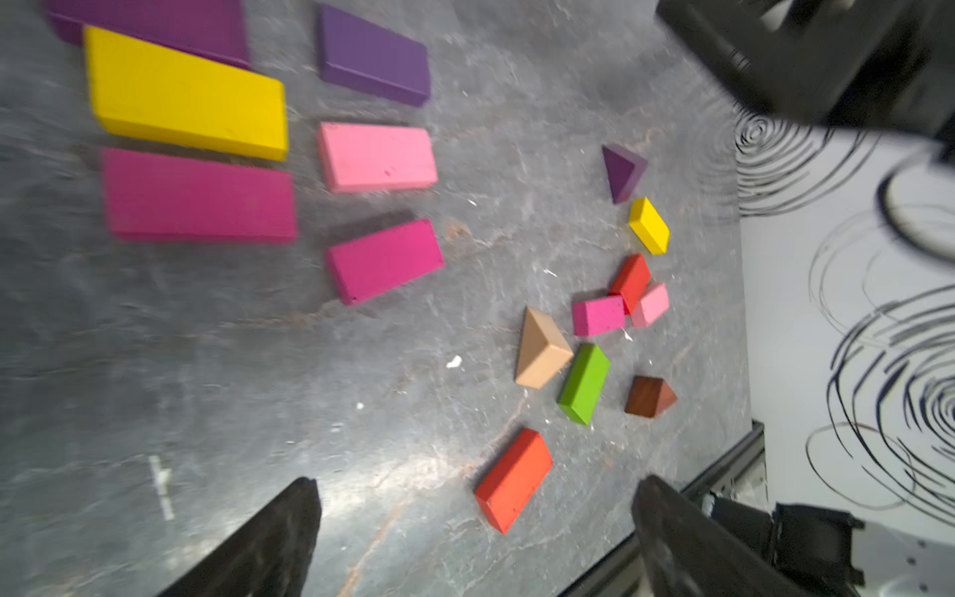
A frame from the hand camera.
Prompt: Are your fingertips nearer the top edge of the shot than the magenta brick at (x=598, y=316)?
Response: No.

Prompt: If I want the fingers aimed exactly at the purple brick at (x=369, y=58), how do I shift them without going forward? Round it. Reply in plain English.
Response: Needs 6 cm left and 12 cm up to point at the purple brick at (x=369, y=58).

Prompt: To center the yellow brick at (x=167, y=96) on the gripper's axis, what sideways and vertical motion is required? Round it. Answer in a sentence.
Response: The move is 12 cm left and 10 cm up.

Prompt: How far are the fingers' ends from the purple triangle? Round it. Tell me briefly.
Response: Looks like 33 cm.

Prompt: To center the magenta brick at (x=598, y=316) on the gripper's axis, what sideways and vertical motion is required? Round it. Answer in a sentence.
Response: In gripper coordinates, pointing the fingers straight at the magenta brick at (x=598, y=316) calls for a shift of 11 cm right and 6 cm down.

